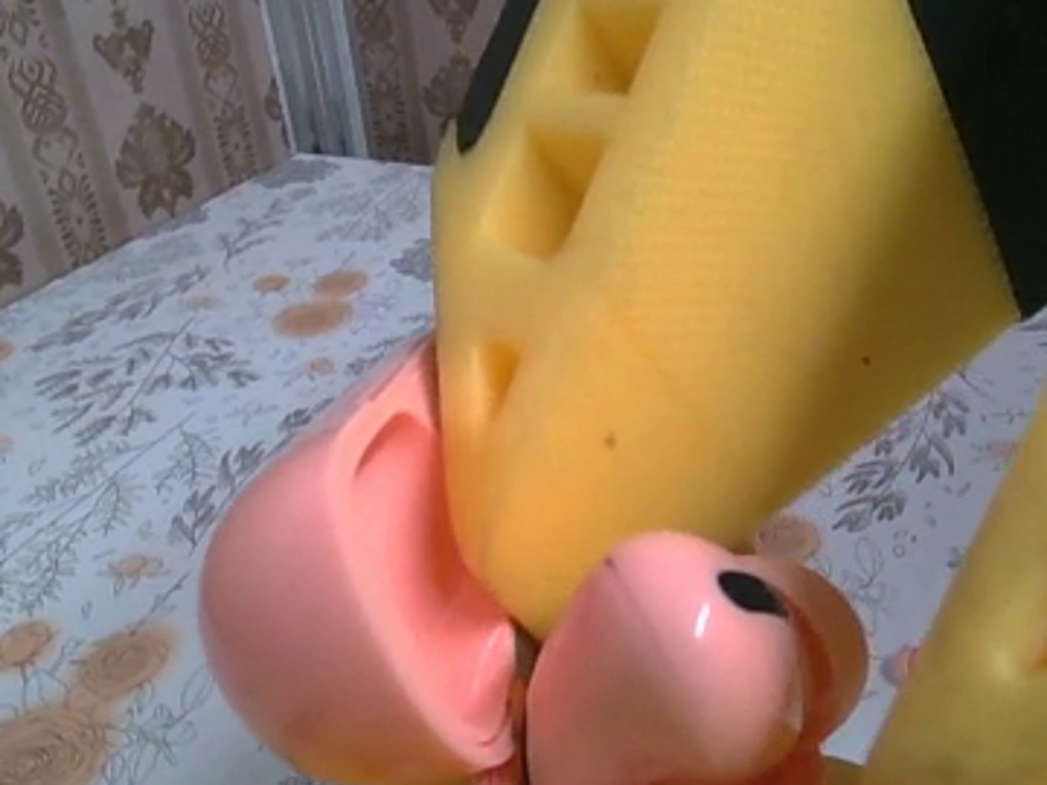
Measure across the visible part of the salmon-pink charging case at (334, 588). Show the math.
Actual size ≈ 1.6 cm
Opposite edges: (205, 626), (457, 554)
Apparent size = √((457 − 205)² + (626 − 554)²) = 262 px
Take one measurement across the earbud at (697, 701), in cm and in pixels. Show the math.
Actual size ≈ 1.7 cm
Opposite edges: (539, 658), (823, 735)
Apparent size = √((823 − 539)² + (735 − 658)²) = 294 px
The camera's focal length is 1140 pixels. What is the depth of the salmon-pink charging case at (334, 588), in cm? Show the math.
Distance from the camera = focal length × actual size ÷ apparent size = 1140 × 1.6 ÷ 262 = 7.0 cm
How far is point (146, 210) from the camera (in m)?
0.725
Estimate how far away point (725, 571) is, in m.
0.063
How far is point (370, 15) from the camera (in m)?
0.800
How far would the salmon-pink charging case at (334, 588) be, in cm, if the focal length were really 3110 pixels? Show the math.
Distance from the camera = focal length × actual size ÷ apparent size = 3110 × 1.6 ÷ 262 = 19.0 cm
